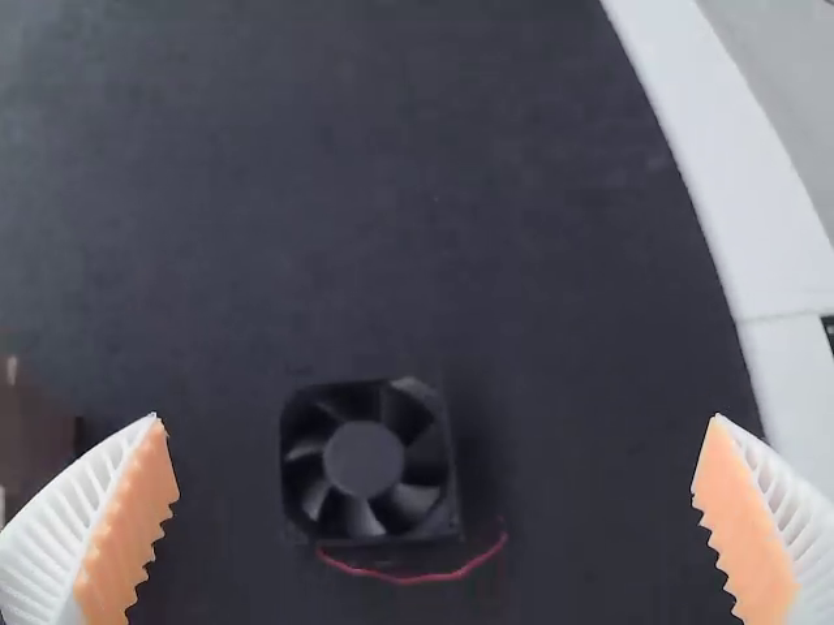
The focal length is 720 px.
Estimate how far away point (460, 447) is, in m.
0.404
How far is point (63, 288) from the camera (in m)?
0.453
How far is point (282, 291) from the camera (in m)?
0.453
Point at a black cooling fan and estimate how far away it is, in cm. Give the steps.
Position in the image: (366, 449)
Edge pixels: (282, 469), (452, 455)
Size in the image = sqrt((452 - 282)^2 + (469 - 455)^2) = 171 px
Physical size: about 8.9 cm
Depth = focal length * physical size / size in the image = 720 * 8.9 / 171 = 37.5 cm
